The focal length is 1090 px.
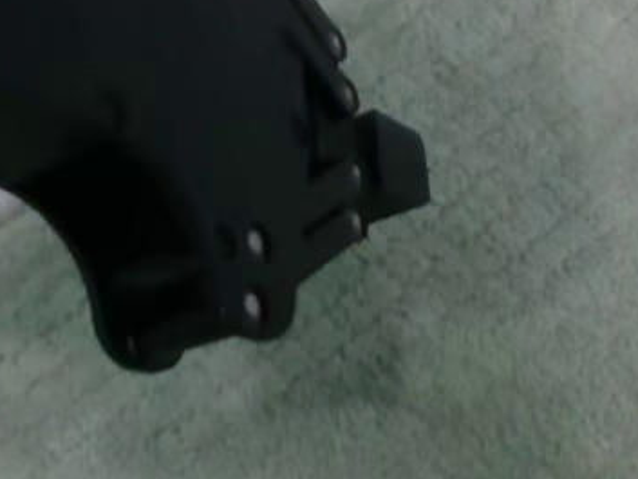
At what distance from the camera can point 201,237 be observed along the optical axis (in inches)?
5.72

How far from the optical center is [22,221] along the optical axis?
0.246m

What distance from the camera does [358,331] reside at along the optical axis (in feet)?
0.781

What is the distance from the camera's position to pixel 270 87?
0.552 ft

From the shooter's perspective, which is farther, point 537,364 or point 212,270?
point 537,364

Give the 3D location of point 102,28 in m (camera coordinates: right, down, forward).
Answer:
(-0.027, -0.026, 0.134)

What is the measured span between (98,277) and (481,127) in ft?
0.440

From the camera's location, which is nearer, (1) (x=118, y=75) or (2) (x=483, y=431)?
(1) (x=118, y=75)

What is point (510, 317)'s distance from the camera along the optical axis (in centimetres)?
24.1

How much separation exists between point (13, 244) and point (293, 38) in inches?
3.84

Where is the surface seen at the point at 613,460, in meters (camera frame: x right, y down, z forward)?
(0.061, 0.046, 0.228)

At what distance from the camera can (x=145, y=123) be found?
5.46 inches

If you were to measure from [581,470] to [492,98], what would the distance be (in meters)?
0.091

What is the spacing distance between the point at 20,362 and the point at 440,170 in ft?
0.341

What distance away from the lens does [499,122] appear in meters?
0.262

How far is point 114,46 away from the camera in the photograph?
0.136 m

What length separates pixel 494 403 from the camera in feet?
0.762

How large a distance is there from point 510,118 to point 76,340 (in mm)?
114

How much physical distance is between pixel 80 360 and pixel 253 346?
0.037 m

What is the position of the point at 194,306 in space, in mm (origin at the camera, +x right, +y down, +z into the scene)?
(-17, 9, 148)
